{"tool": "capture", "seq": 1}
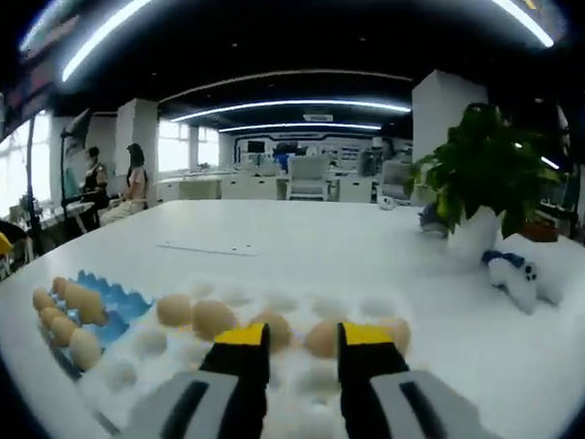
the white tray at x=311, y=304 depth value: 213 mm
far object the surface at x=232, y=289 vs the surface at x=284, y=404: the surface at x=232, y=289
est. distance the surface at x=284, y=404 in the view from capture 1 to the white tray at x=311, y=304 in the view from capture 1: 121 mm
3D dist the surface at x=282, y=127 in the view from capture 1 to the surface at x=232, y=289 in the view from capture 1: 6149 mm
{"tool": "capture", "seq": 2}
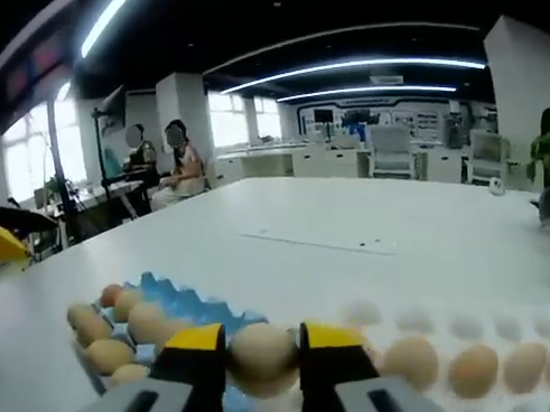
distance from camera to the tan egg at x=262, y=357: 86 mm
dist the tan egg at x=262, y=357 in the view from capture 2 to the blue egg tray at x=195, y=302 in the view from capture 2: 171 mm
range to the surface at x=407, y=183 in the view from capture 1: 512 mm
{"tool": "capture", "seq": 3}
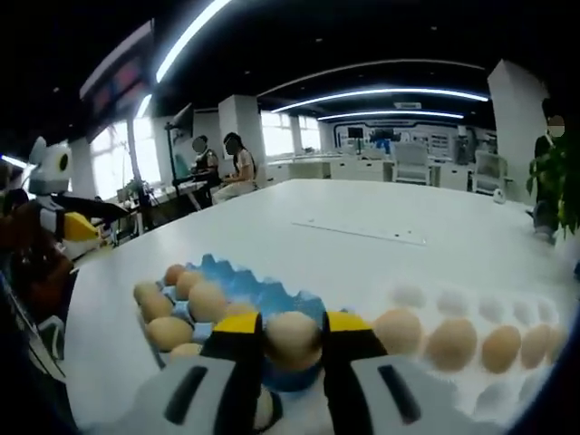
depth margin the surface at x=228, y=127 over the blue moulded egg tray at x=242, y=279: 3545 mm
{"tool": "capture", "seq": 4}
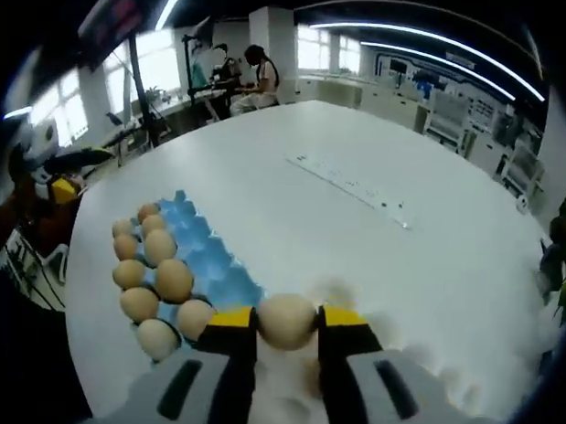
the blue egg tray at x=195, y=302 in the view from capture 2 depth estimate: 230 mm
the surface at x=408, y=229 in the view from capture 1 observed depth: 557 mm
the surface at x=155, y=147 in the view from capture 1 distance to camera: 3696 mm
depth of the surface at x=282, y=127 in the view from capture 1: 5738 mm
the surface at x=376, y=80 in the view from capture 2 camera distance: 5097 mm
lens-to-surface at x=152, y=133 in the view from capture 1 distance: 3483 mm
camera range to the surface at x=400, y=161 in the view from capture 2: 2109 mm
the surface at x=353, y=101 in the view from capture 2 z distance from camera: 6117 mm
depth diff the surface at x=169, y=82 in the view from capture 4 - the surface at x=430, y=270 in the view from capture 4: 2643 mm
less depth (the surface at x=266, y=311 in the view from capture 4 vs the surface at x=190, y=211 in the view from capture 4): the surface at x=266, y=311 in the view from capture 4
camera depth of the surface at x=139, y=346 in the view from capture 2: 146 mm
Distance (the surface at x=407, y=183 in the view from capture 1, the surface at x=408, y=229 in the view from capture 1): 138 mm
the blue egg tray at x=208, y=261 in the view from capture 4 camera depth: 198 mm
